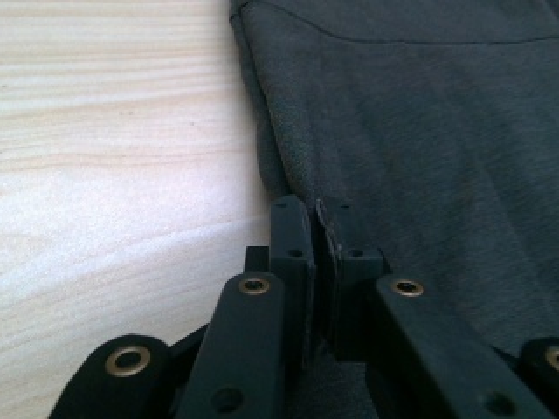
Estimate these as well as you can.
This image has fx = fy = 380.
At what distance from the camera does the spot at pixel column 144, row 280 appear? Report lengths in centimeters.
The spot at pixel column 144, row 280 sits about 11.4 cm away.
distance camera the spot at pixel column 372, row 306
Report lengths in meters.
About 0.073 m from the camera.
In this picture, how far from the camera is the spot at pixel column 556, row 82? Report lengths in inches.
Depth: 7.5 in.
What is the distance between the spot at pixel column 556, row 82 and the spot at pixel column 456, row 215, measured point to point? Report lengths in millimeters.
roughly 126 mm
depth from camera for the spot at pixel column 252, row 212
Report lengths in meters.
0.134 m or so.
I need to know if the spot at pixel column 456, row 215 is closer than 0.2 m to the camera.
Yes.
